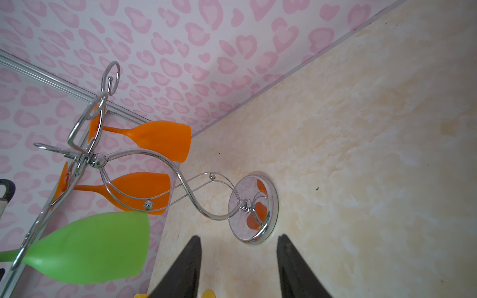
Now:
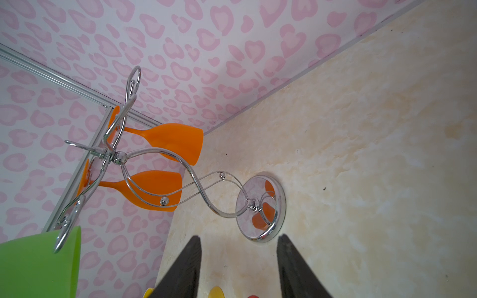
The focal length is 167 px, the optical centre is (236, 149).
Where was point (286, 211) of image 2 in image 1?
[278, 212]
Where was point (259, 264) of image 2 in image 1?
[251, 266]
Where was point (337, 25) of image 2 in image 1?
[330, 19]
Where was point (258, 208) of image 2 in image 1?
[251, 208]
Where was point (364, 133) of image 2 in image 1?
[357, 131]
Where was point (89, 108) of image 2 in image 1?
[77, 106]
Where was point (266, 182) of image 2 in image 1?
[258, 181]
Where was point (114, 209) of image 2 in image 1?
[105, 211]
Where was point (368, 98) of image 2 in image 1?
[362, 94]
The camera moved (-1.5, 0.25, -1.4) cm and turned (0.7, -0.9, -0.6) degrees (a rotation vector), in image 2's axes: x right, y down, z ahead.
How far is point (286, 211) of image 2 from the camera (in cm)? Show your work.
Match in image 1: (278, 212)
Lens distortion: small
With the camera's turn undone = (278, 212) rotated by (-0.7, 0.9, 0.6) degrees = (280, 215)
Parallax in x = 280 − 286 = -6 px, too small to triangulate
Depth by eye ≈ 35.4 cm
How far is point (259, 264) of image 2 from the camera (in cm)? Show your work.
Match in image 1: (251, 266)
Lens distortion: small, but non-square pixels can throw off triangulation
Depth by eye ≈ 35.7 cm
